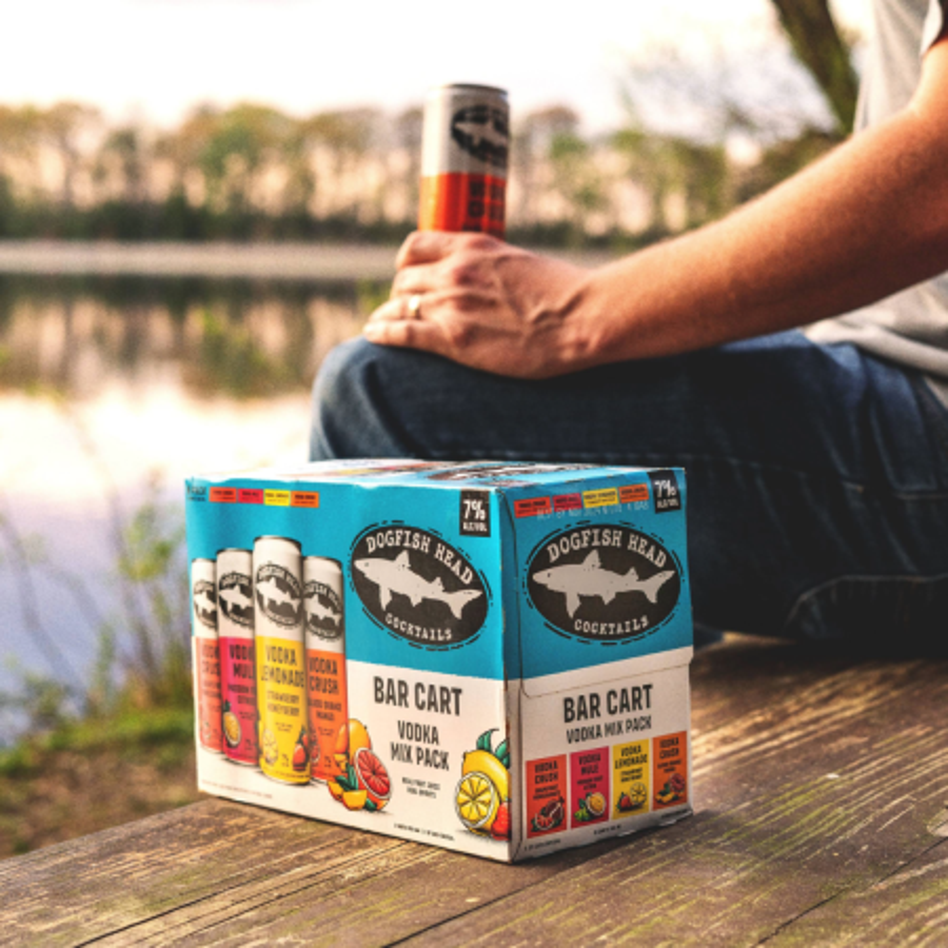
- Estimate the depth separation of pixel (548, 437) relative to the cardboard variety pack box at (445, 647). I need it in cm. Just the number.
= 35
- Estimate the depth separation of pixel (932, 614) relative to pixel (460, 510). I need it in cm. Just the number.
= 38
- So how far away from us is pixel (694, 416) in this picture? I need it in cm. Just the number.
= 123
